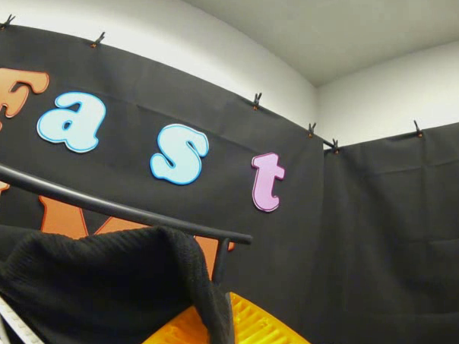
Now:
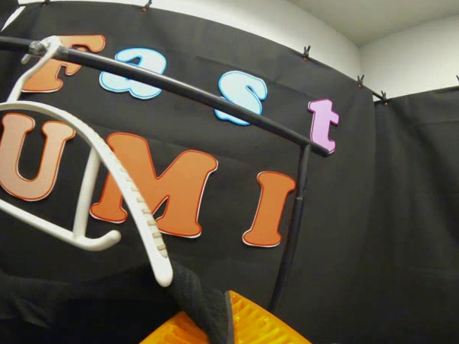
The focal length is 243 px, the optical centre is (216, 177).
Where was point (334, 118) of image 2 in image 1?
[279, 173]
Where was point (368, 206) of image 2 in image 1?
[313, 259]
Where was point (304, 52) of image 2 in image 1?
[254, 99]
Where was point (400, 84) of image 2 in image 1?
[354, 130]
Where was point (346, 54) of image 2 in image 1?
[302, 97]
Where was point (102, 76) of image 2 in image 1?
[40, 122]
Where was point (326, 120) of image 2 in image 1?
[270, 176]
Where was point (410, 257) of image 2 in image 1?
[358, 306]
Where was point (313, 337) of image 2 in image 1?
out of view
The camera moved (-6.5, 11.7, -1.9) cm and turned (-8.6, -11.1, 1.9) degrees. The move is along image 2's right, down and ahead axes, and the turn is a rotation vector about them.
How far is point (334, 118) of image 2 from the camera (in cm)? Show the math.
In image 1: (279, 173)
Lens distortion: too large to triangulate
Estimated depth: about 101.7 cm
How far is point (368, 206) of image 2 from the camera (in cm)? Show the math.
In image 1: (313, 259)
Lens distortion: too large to triangulate
Estimated depth: about 105.6 cm
